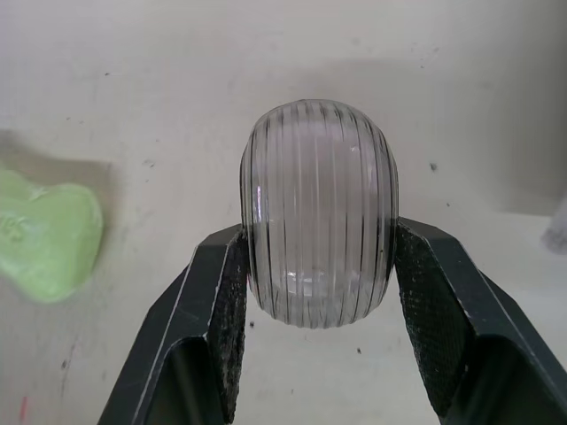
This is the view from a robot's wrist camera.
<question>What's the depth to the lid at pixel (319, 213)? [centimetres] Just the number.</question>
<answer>8.7</answer>
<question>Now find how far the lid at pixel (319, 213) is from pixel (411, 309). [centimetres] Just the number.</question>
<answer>3.3</answer>
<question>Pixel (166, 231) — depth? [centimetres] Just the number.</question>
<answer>14.5</answer>
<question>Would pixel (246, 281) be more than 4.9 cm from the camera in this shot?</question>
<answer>Yes.</answer>
